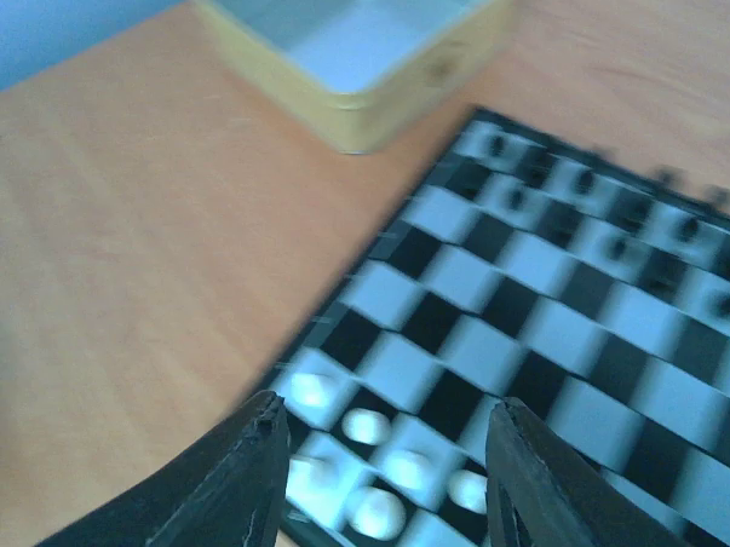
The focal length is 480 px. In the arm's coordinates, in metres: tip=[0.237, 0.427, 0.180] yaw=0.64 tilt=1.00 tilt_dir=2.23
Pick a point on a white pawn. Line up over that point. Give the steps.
White pawn: pixel (466, 485)
Where the gripper would land: (410, 475)
Gap right in the picture ≈ 0.026 m
Gap up in the picture ≈ -0.005 m
Picture right, in the arm's axes = (cos(yaw), sin(yaw)) = (cos(0.64), sin(0.64)) = (0.802, 0.597)
Picture up, in the arm's axes = (-sin(yaw), cos(yaw)) = (-0.597, 0.802)
Move = gap right × picture right + gap up × picture up = 0.026 × (0.802, 0.597) + (-0.005) × (-0.597, 0.802) = (0.024, 0.012) m
Target = tip + move = (0.237, 0.427) + (0.024, 0.012) = (0.261, 0.439) m
Distance to move = √(0.024² + 0.012²) = 0.027 m
Lined up already (within 0.02 m)? 0.027 ≥ 0.02, so no
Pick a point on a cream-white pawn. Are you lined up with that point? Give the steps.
Cream-white pawn: pixel (367, 426)
Where the gripper would land: (410, 475)
Gap right in the picture ≈ -0.021 m
Gap up in the picture ≈ 0.022 m
Picture right, in the arm's axes = (cos(yaw), sin(yaw)) = (cos(0.64), sin(0.64)) = (0.802, 0.597)
Picture up, in the arm's axes = (-sin(yaw), cos(yaw)) = (-0.597, 0.802)
Move = gap right × picture right + gap up × picture up = -0.021 × (0.802, 0.597) + 0.022 × (-0.597, 0.802) = (-0.030, 0.005) m
Target = tip + move = (0.237, 0.427) + (-0.030, 0.005) = (0.207, 0.432) m
Distance to move = √((-0.030)² + 0.005²) = 0.030 m
Lined up (within 0.02 m)? 0.030 ≥ 0.02, so no
